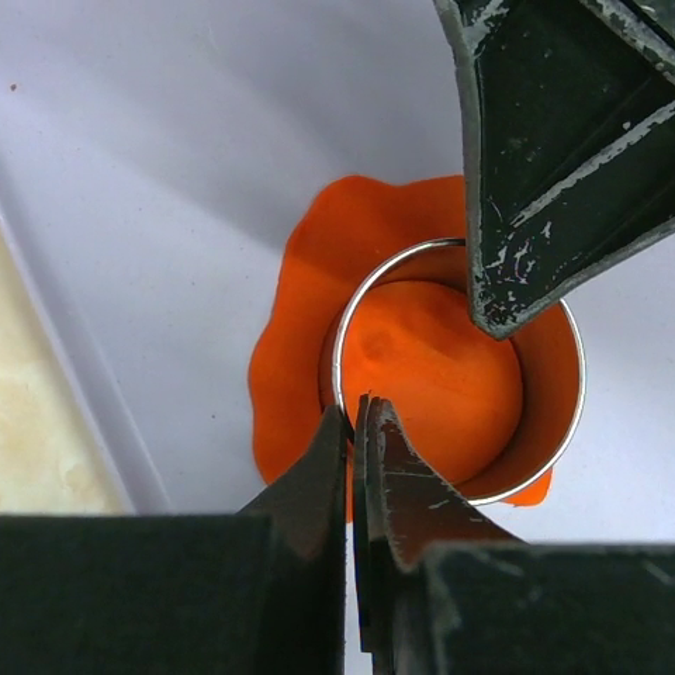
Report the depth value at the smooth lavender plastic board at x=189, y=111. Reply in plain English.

The smooth lavender plastic board sits about 18.8 centimeters away.

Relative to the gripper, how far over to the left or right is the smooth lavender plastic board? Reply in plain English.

Should be 5.4 centimeters left.

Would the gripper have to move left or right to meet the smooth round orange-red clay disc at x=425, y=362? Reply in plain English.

Right, no doubt.

